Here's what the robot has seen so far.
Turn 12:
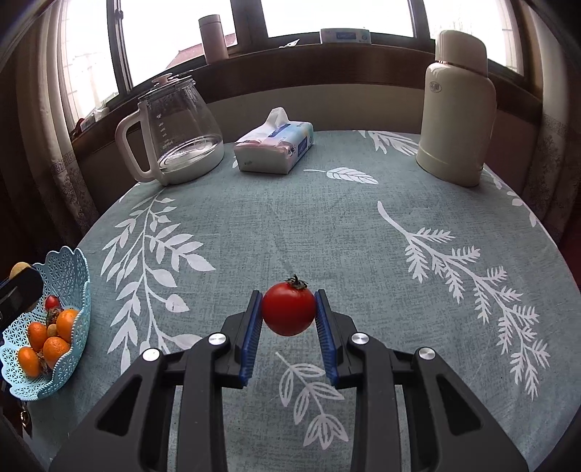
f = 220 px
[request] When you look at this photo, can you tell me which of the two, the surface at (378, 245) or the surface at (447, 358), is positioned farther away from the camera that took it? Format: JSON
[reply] {"answer": "surface at (378, 245)"}
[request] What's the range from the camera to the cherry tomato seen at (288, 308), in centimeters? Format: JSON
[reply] {"answer_cm": 10.7}
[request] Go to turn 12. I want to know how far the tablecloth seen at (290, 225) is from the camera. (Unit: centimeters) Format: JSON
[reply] {"answer_cm": 23.5}
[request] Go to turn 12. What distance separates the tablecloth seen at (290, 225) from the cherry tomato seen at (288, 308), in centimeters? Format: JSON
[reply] {"answer_cm": 13.7}
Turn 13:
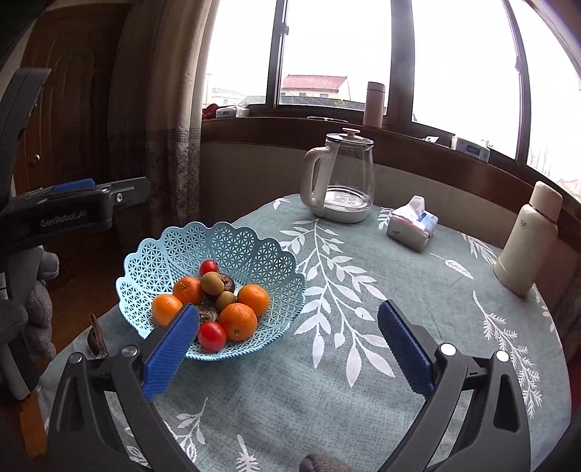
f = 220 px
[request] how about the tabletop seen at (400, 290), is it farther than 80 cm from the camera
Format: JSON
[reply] {"answer": false}
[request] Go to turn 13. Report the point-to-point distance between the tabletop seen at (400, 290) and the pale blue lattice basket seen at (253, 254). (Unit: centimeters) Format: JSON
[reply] {"answer_cm": 22.9}
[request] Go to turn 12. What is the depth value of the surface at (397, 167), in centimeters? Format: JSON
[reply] {"answer_cm": 30.4}
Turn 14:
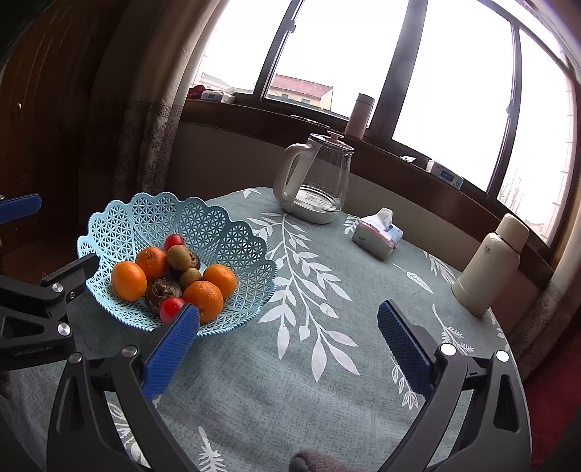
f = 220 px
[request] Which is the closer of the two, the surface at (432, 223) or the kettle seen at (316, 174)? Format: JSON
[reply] {"answer": "kettle seen at (316, 174)"}
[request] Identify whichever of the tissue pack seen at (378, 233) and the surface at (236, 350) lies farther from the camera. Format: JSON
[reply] {"answer": "tissue pack seen at (378, 233)"}
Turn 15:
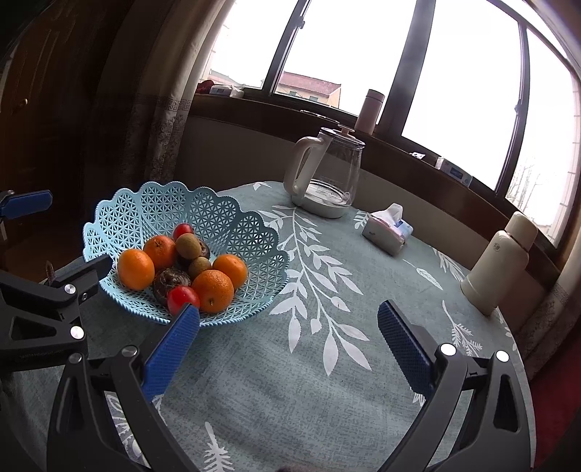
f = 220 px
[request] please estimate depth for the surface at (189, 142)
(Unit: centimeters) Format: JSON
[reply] {"answer_cm": 89.7}
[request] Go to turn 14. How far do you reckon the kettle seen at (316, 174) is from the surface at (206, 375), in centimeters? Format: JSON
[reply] {"answer_cm": 43.5}
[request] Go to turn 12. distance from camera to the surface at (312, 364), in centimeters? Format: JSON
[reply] {"answer_cm": 13.4}
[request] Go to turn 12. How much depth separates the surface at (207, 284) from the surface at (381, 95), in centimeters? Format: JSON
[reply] {"answer_cm": 25.9}
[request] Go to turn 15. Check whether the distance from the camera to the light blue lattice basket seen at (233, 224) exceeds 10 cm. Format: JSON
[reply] {"answer": true}
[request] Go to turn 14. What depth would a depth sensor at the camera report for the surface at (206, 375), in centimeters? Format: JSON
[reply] {"answer_cm": 15.5}
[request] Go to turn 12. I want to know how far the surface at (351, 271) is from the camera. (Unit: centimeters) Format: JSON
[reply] {"answer_cm": 18.5}
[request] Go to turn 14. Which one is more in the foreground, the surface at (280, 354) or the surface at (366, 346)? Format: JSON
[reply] {"answer": "surface at (280, 354)"}
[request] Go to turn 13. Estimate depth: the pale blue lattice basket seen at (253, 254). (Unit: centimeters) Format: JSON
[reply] {"answer_cm": 31.8}
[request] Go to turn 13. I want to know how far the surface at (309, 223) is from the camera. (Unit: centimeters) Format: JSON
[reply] {"answer_cm": 46.7}
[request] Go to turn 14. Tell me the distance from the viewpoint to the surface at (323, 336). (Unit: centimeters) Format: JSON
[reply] {"answer_cm": 24.0}
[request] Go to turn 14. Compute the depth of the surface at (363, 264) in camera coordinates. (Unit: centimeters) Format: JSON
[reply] {"answer_cm": 39.6}
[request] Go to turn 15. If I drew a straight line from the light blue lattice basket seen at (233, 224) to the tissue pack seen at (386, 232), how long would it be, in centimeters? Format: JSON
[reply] {"answer_cm": 31.8}
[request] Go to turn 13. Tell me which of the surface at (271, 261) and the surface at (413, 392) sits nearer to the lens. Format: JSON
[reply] {"answer": "surface at (413, 392)"}
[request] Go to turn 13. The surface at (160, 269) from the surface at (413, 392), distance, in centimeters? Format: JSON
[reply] {"answer_cm": 34.0}
